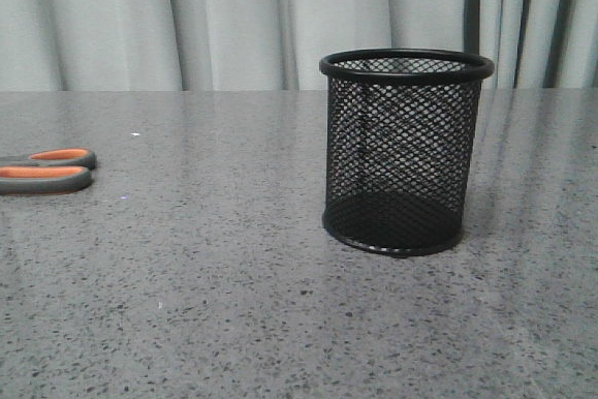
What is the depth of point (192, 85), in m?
0.71
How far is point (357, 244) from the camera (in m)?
0.28
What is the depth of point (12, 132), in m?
0.69
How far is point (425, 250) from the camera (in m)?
0.27
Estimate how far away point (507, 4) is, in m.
0.65
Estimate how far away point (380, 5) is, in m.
0.63
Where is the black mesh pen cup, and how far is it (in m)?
(401, 145), 0.249 m
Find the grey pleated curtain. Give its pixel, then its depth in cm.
(13, 26), 63.7 cm
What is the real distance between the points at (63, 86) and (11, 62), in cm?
6.7
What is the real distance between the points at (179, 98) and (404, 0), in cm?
32.9
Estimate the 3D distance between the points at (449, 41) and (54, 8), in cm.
52.7
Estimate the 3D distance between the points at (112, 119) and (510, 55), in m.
0.55
